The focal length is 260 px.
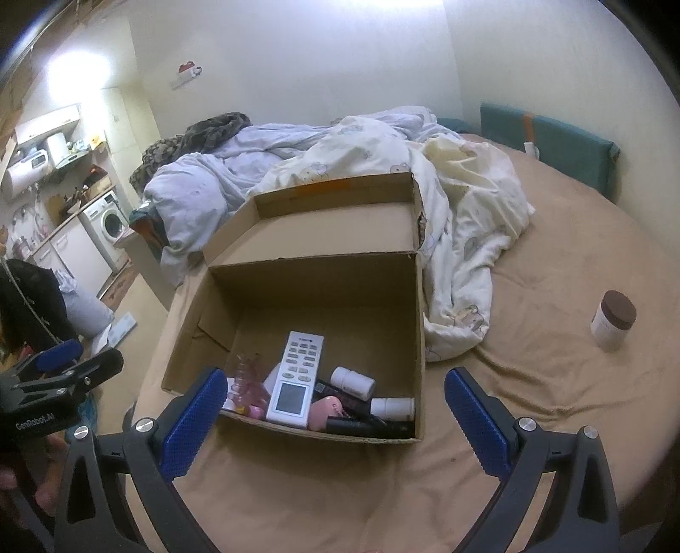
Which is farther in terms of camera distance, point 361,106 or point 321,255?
point 361,106

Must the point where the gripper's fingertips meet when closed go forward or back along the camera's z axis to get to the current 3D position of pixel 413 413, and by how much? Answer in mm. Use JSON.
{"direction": "forward", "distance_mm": 114}

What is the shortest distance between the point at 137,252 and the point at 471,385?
44.11 inches

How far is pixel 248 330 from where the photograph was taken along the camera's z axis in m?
0.39

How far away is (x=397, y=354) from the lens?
1.001 ft

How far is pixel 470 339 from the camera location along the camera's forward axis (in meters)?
0.28

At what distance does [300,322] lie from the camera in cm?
37.2

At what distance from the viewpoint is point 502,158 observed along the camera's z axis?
0.47m

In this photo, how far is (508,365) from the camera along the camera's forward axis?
266 mm

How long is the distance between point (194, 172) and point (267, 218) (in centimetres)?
31.5

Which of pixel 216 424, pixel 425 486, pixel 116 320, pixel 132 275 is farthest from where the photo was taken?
pixel 132 275

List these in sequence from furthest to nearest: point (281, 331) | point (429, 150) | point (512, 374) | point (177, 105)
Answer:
point (177, 105) > point (429, 150) > point (281, 331) > point (512, 374)

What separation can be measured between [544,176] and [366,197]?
786mm

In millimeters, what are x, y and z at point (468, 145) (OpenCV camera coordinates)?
(271, -310, 429)

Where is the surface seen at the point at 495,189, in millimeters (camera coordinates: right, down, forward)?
(289, -193, 391)

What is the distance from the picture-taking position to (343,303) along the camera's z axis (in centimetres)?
36.0

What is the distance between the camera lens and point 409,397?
270 millimetres

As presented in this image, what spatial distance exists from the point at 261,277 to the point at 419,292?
8.02 inches

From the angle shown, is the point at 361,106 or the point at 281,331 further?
the point at 361,106

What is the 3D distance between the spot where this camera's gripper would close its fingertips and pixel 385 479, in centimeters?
17.8

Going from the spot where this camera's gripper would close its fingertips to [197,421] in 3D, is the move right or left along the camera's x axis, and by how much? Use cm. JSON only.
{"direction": "left", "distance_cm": 5.2}

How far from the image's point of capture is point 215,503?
208 mm

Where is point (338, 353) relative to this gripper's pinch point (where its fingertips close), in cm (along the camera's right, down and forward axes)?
(0.0, 3.8, 19.8)

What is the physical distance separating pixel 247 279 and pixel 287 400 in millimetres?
172

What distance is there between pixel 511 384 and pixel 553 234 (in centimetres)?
39.4

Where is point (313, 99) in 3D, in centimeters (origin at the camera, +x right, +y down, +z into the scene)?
(-15.1, -121.3, 129.2)

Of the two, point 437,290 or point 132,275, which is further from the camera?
point 132,275
